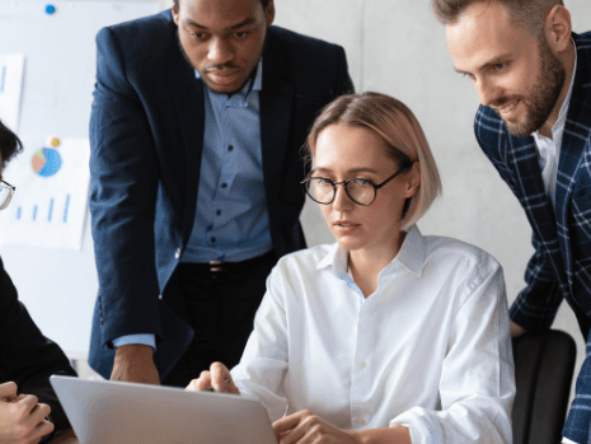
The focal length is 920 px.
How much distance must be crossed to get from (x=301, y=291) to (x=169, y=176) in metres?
0.65

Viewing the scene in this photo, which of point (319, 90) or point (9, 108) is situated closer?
point (319, 90)

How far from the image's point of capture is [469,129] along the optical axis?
12.5 feet

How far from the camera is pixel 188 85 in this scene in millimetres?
2496

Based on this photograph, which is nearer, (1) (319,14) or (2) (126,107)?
(2) (126,107)

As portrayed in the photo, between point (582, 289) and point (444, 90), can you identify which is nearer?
point (582, 289)

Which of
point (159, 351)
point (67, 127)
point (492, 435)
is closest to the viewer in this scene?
point (492, 435)

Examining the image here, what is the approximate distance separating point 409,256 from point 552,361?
0.41m

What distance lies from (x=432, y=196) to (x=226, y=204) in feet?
2.43

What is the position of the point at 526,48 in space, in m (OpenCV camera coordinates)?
(0.48, -0.36, 1.88)

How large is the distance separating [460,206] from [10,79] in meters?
1.85

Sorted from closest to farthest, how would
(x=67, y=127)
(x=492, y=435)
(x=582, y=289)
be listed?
(x=492, y=435) < (x=582, y=289) < (x=67, y=127)

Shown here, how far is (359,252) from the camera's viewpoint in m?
2.05

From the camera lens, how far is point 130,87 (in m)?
2.48

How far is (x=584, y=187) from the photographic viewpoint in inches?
75.6

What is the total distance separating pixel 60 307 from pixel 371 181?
1.89 meters

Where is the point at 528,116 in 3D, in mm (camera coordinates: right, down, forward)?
(490, -222, 1921)

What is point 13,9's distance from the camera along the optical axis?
11.8ft

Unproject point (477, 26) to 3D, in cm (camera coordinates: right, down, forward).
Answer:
(37, -40, 186)

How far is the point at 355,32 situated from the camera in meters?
3.91

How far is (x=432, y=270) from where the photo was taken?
1.99 meters

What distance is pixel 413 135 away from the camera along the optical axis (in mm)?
2008

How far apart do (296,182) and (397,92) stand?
4.66 feet
